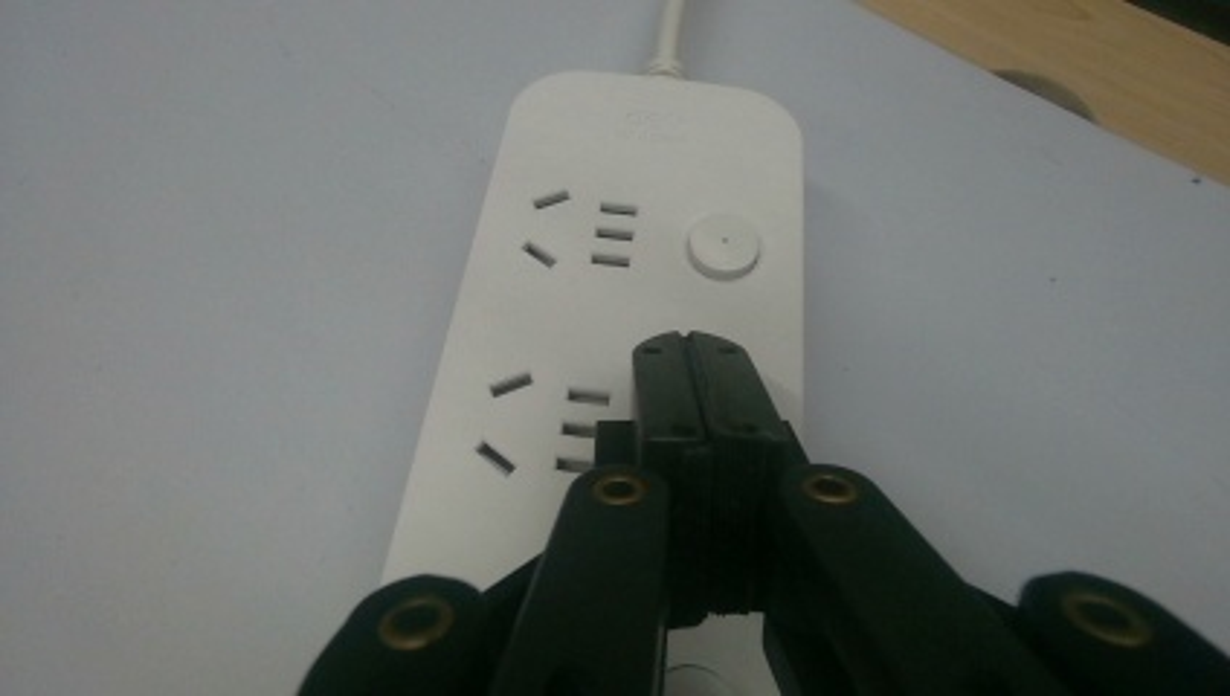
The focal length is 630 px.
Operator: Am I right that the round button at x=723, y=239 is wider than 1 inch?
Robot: no
